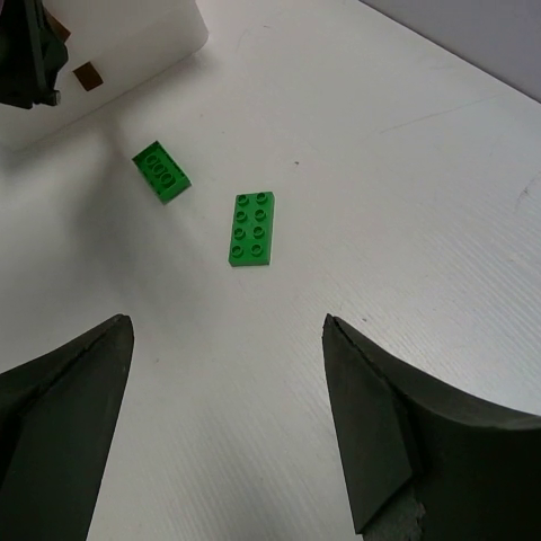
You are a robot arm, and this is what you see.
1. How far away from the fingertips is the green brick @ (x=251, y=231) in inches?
8.2 in
